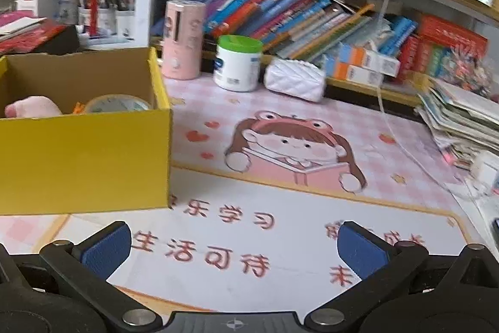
(1) If we want the white quilted pouch and the pink cylinder at (182, 39) less likely to touch, which way should the white quilted pouch be nudged sideways in the picture, right or left?
A) right
B) left
Solution: A) right
(2) A point further along the ray from the pink cylinder at (182, 39) past the white quilted pouch lies on which side of the white quilted pouch, right or left?
A) right
B) left
Solution: A) right
